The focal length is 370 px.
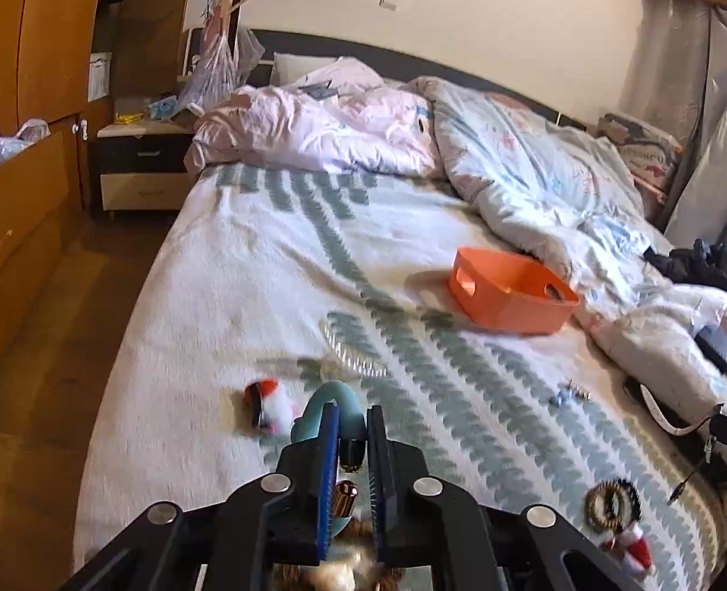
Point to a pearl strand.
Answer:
[349,352]

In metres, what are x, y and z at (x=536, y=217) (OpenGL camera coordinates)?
(0.421, 0.194, -0.813)

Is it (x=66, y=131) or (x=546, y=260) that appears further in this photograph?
(x=66, y=131)

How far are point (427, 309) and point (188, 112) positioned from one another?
3.669ft

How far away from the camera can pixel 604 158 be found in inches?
56.41

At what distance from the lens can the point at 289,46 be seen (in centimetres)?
130.2

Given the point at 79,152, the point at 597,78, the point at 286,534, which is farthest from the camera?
the point at 597,78

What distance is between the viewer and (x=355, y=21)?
133.1 centimetres

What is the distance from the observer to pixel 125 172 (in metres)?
1.21

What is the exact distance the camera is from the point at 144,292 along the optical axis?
17.47 inches

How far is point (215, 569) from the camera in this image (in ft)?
0.15

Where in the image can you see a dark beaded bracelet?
(611, 506)

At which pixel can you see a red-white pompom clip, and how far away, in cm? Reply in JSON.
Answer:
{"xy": [269, 405], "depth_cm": 29.3}

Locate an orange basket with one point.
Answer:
[513,291]

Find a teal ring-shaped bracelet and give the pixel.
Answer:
(331, 405)

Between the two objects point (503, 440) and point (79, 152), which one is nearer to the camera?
point (503, 440)

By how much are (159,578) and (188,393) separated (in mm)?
302

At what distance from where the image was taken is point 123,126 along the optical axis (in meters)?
1.15

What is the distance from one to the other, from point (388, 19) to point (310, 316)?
1597mm

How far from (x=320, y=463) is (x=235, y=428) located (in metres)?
0.24

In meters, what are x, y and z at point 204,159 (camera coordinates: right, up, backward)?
(-0.429, 0.381, -0.892)

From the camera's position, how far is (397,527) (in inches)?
2.50
